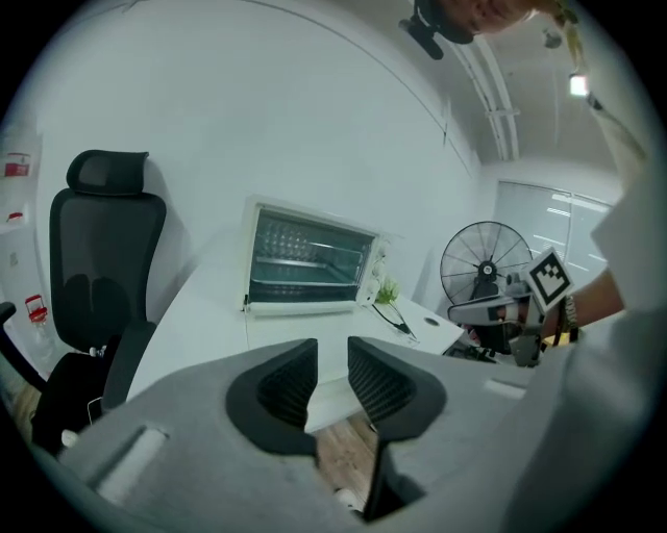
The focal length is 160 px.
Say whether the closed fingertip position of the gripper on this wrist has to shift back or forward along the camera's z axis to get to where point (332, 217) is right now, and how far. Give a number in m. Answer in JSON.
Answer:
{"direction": "forward", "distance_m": 0.240}

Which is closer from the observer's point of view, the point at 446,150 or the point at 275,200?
the point at 275,200

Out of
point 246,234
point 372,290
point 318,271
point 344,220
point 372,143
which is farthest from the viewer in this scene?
point 372,143

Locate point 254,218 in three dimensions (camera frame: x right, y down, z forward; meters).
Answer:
(-0.149, -0.085, 0.276)

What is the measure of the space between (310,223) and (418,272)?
1248 millimetres

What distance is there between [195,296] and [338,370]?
1.288ft

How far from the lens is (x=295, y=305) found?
38.3 centimetres

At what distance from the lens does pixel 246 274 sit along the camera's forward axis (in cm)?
30.1

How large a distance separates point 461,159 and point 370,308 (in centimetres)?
197.6

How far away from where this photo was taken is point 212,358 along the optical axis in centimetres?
20.2

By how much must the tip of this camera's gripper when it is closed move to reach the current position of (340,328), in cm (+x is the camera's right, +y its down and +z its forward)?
(1.1, 11.7, 27.5)

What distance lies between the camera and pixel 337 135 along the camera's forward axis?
618 mm

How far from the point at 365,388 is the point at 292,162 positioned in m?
0.719

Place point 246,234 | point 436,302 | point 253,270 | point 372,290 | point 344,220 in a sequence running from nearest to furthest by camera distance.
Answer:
point 246,234 < point 253,270 < point 344,220 < point 372,290 < point 436,302

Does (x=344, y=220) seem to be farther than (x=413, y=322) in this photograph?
No

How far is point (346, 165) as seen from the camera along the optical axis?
27.12 inches

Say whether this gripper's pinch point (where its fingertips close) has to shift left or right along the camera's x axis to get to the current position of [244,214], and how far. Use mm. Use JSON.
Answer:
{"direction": "left", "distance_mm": 172}

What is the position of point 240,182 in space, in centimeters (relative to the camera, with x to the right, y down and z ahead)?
(-34.8, -30.0, 50.2)

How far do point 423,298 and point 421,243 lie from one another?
0.676 m

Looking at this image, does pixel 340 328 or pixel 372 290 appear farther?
pixel 372 290

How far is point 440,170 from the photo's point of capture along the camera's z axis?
3.576 ft

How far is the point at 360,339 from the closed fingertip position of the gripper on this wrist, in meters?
0.015

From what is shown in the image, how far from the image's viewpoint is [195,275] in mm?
419

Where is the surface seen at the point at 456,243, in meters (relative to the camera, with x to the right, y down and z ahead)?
(1.024, -0.161, 1.097)

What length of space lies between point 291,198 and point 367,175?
432 mm

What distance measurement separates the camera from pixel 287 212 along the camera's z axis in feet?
1.000

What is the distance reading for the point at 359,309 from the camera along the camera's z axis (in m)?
0.509
